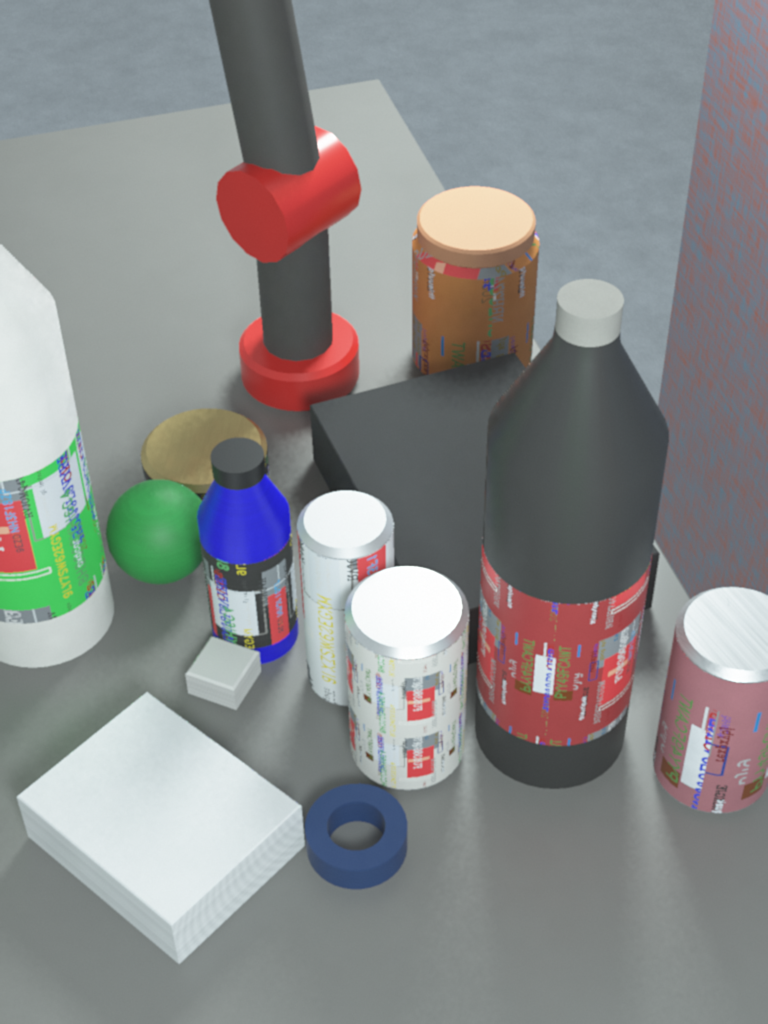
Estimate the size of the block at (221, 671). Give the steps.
Physical size: about 3.8 cm
Edges: (193, 662), (252, 682)
Size in pixels = sqrt((252 - 193)^2 + (682 - 662)^2) = 62 px
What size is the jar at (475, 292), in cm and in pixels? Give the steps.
Physical size: about 12.3 cm
Edges: (475, 187), (475, 361)
Size in pixels = 361 - 187 = 174 px
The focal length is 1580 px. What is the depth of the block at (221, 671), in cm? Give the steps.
Distance from the camera = focal length * physical size / size in pixels = 1580 * 3.8 / 62 = 96.8 cm
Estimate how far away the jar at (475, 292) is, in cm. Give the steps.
Distance from the camera = focal length * physical size / size in pixels = 1580 * 12.3 / 174 = 111.7 cm
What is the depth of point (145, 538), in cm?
97.1
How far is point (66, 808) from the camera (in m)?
0.845
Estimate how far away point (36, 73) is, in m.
3.270
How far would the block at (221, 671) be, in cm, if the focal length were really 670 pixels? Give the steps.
Distance from the camera = focal length * physical size / size in pixels = 670 * 3.8 / 62 = 41.1 cm
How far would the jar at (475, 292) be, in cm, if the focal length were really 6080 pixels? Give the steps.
Distance from the camera = focal length * physical size / size in pixels = 6080 * 12.3 / 174 = 429.8 cm
